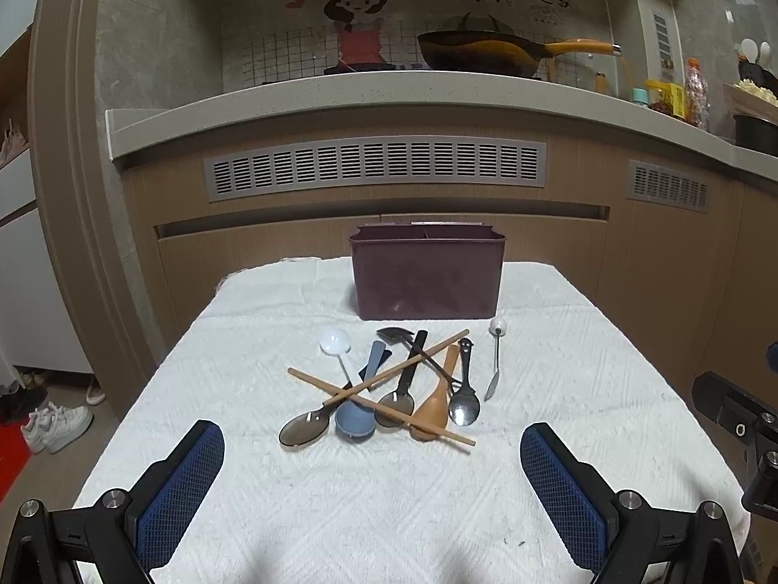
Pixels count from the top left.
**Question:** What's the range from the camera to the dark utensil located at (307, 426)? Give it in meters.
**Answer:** Close to 0.279 m.

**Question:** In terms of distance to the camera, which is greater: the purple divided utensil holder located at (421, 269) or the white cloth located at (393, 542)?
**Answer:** The purple divided utensil holder is the more distant one.

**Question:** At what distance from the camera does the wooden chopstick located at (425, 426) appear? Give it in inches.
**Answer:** That's 10.5 in.

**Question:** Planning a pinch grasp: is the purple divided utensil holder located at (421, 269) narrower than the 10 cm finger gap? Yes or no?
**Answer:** no

